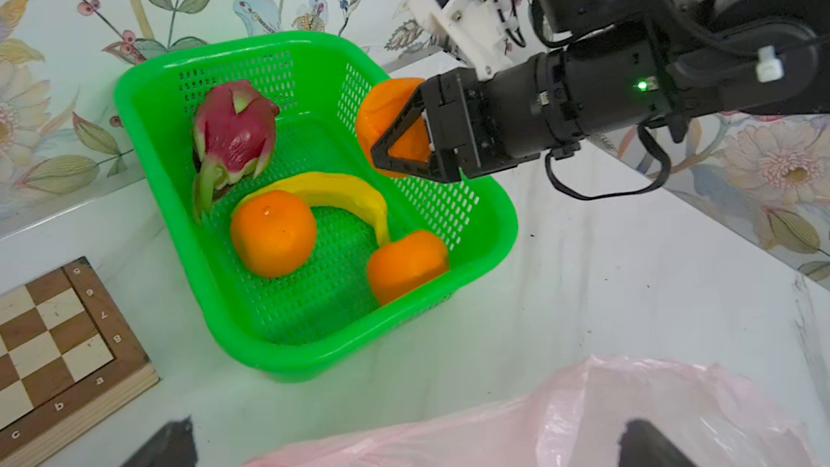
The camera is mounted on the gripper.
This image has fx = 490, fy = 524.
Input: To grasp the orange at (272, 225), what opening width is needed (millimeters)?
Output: 72 mm
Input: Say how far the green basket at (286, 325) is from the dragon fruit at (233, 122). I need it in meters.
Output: 0.194 m
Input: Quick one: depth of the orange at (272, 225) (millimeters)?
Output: 431 mm
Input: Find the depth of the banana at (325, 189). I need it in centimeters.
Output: 50.6 cm
